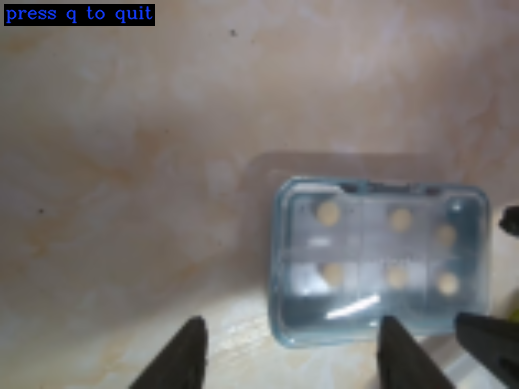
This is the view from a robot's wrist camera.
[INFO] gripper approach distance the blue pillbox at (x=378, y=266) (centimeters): 4.2
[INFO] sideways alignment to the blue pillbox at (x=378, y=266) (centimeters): right: 4.5
